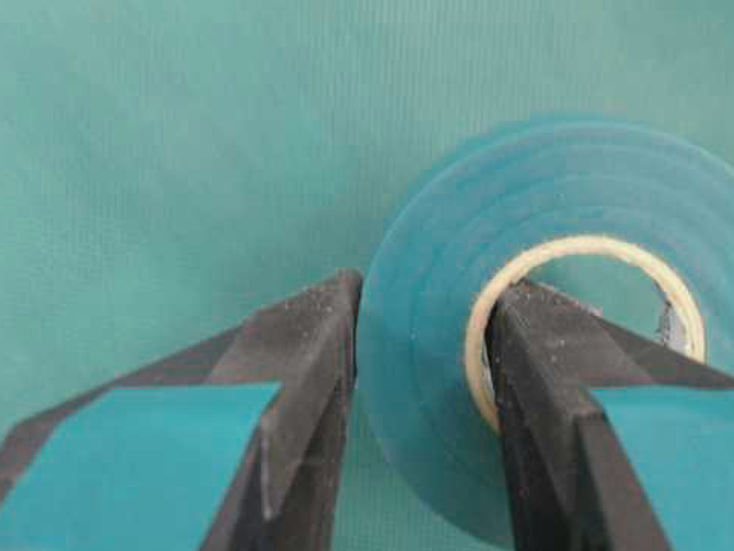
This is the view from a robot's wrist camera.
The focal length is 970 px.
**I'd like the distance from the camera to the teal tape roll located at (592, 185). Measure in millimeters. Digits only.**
138

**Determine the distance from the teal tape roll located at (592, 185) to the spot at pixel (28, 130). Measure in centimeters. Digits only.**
12.4

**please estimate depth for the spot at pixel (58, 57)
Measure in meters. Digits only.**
0.202

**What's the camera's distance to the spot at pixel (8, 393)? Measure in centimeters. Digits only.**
21.1

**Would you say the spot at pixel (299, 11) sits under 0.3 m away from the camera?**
yes

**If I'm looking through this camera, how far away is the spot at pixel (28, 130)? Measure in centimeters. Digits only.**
20.4

